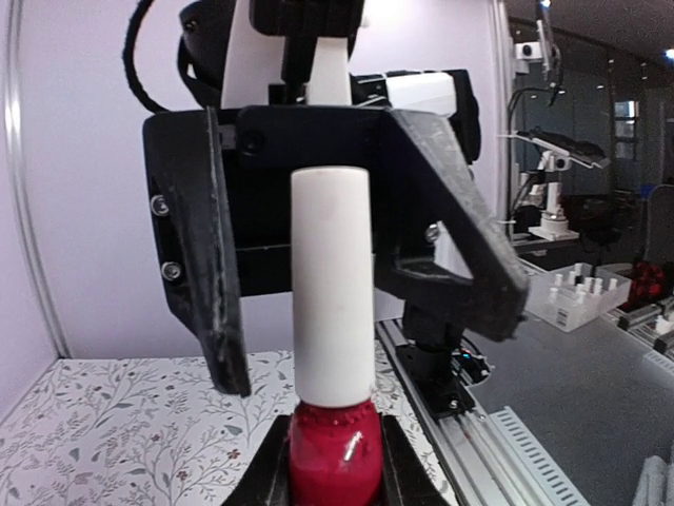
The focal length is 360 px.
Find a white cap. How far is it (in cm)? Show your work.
Location: (333, 287)
Opposite edges: (329, 168), (336, 407)
Size in the image = √((336 - 329)² + (407 - 168)²) = 239 px
True size ≈ 4.4 cm
Depth = focal length · true size / size in the image = 360 · 4.4 / 239 = 6.6 cm
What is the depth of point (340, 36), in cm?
10.8
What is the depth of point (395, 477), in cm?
6.2
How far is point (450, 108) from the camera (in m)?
0.385
